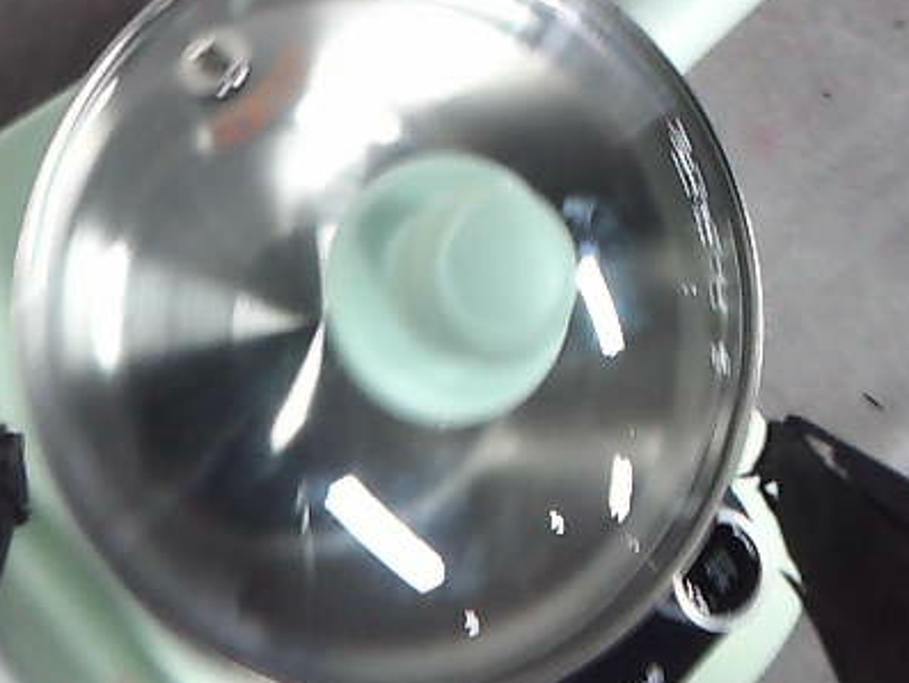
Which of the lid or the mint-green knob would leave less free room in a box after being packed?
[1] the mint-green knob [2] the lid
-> 2
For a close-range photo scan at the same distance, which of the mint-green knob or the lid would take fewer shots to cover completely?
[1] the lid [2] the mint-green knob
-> 2
